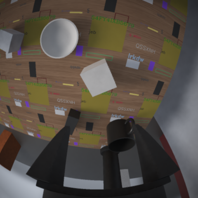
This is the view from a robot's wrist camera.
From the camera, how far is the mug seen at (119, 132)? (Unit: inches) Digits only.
10.3
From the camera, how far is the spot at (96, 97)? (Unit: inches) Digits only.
10.5
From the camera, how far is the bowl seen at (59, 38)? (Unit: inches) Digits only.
7.1
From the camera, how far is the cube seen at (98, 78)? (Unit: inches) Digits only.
7.1
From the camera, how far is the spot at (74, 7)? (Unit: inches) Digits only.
5.7
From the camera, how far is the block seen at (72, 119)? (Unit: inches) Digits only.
10.4
